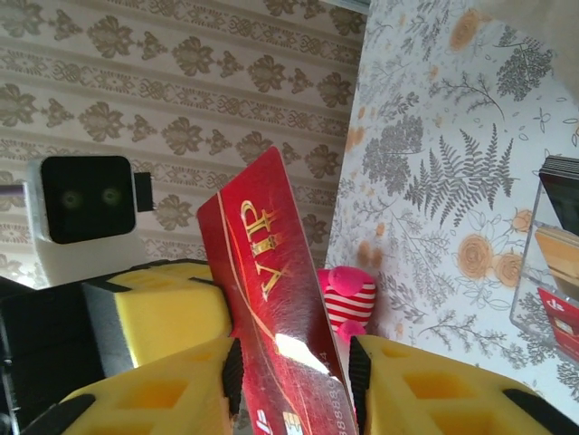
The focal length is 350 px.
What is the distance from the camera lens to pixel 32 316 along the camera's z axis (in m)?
0.140

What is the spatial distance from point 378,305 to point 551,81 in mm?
309

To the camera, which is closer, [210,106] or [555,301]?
[555,301]

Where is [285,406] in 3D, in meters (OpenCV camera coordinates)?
(-0.002, 0.054, 0.100)

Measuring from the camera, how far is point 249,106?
0.663 m

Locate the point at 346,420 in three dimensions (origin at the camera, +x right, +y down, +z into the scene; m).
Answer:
(0.013, 0.048, 0.082)

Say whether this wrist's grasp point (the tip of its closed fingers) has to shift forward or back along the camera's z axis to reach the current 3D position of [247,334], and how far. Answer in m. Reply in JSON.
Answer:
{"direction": "forward", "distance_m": 0.018}

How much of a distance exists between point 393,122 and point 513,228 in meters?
0.255

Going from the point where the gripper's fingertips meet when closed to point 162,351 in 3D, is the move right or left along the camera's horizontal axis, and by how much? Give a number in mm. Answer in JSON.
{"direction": "left", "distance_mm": 44}

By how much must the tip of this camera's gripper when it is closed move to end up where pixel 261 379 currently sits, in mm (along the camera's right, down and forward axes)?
(-10, 14, 14)

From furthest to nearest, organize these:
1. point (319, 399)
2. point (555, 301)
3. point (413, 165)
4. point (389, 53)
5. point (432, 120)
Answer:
point (389, 53)
point (413, 165)
point (432, 120)
point (555, 301)
point (319, 399)

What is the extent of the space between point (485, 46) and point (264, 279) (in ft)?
1.168

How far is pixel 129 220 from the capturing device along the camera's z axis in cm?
18.3

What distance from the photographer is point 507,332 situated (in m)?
0.276

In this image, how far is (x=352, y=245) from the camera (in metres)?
0.569

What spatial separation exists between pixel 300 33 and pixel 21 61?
1.561 feet

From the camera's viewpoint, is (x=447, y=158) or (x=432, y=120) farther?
(x=432, y=120)

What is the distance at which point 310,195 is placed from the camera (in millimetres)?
716

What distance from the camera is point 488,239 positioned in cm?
30.5

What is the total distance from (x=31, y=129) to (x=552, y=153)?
714 mm

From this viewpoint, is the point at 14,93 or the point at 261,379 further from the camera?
the point at 14,93

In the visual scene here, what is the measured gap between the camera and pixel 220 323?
117 mm

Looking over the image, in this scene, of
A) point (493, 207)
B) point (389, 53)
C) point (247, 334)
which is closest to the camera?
point (247, 334)

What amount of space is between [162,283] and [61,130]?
0.600 m

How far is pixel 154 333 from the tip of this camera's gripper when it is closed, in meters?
0.052

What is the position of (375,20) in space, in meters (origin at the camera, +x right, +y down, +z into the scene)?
(0.140, -0.329, 0.586)

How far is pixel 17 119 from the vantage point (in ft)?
1.890
